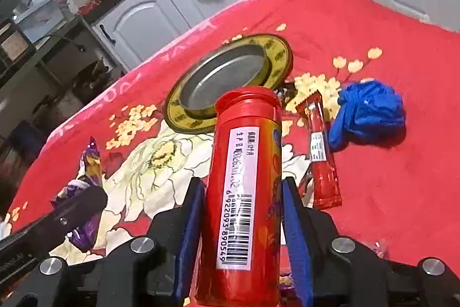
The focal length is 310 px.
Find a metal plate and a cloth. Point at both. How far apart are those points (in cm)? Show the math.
Metal plate: at (240, 66), depth ≈ 44.3 cm
Cloth: at (373, 111), depth ≈ 23.2 cm
Gap in the image plane ≈ 12.7 cm
Depth gap = 44.3 - 23.2 = 21.1 cm
Total distance = √(gap in the image plane² + depth gap²) = √(12.7² + 21.1²) = 24.6 cm
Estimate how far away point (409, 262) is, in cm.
15.9
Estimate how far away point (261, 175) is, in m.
0.114
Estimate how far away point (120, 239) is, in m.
0.298
